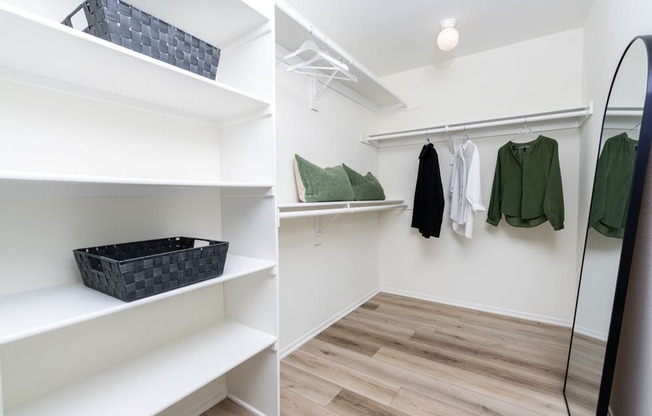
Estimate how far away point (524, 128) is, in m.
2.420
